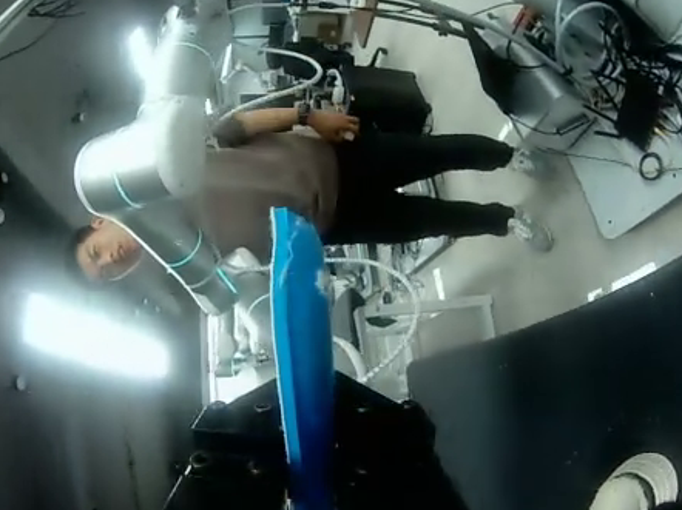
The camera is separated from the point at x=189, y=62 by four hundred sixty-three millimetres.
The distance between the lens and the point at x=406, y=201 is one thousand one hundred forty-two millimetres.
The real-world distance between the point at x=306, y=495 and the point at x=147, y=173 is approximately four hundred seventy-three millimetres.
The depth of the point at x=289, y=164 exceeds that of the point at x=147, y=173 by four hundred seventy-one millimetres.
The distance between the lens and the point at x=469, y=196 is one thousand six hundred twenty-eight millimetres.
